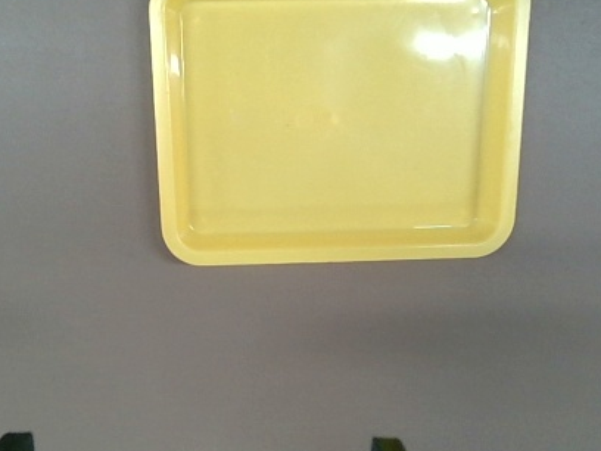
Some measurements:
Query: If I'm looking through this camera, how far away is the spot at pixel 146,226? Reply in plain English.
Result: The depth is 0.550 metres.
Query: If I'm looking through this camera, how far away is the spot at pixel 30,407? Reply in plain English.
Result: The depth is 0.572 metres.
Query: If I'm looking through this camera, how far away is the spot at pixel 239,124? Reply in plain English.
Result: The depth is 0.541 metres.
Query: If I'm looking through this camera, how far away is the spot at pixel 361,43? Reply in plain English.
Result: The depth is 0.540 metres.
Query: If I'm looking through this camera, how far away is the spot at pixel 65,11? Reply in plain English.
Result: The depth is 0.504 metres.
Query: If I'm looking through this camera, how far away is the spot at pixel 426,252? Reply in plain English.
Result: The depth is 0.564 metres.
